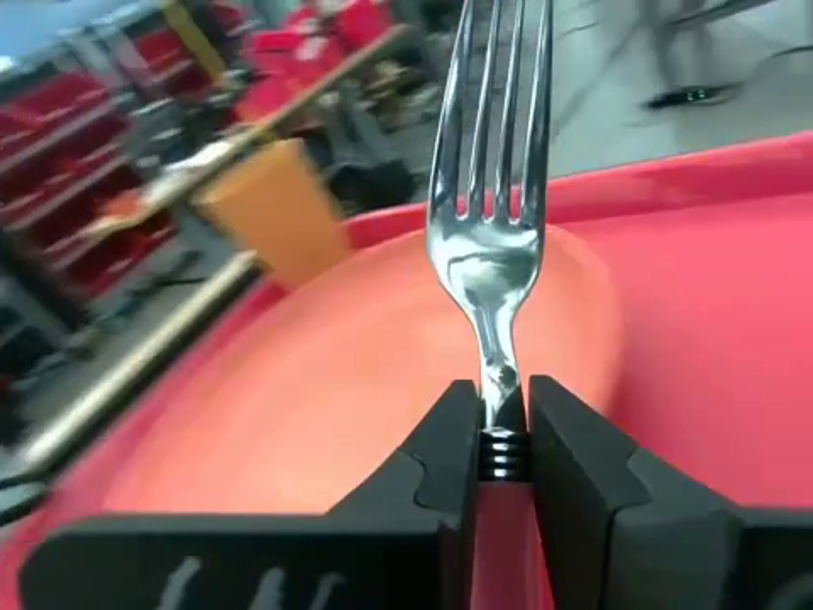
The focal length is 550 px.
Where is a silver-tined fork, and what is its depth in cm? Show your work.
Pixel: (485, 263)
Opposite edges: (425, 235), (542, 241)
Apparent size = √((542 - 425)² + (241 - 235)²) = 117 px
True size ≈ 2.5 cm
Depth = focal length · true size / apparent size = 550 · 2.5 / 117 = 11.8 cm
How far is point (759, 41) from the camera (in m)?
2.372
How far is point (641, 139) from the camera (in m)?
2.255
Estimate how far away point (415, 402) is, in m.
0.255
